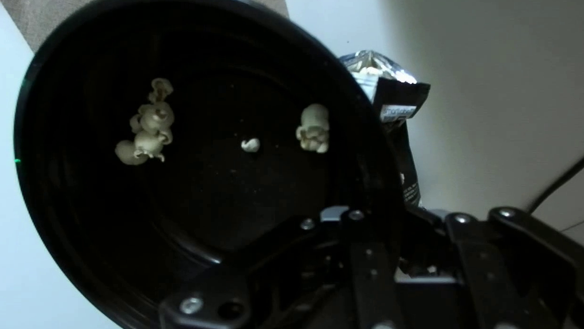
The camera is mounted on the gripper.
Prompt: camera to the point at (105, 300) longer than camera to the point at (51, 293)?
Response: no

Prompt: camera to the point at (444, 77) longer than camera to the glossy black bowl at (219, 199)?
Response: yes

Prompt: camera to the point at (466, 101) longer than camera to the point at (95, 18)?
Response: yes

Prompt: camera to the point at (460, 107) longer than camera to the point at (505, 301)?
Response: yes

Prompt: Can you measure the point at (51, 293) to the point at (95, 18)?
Response: 27.0 cm

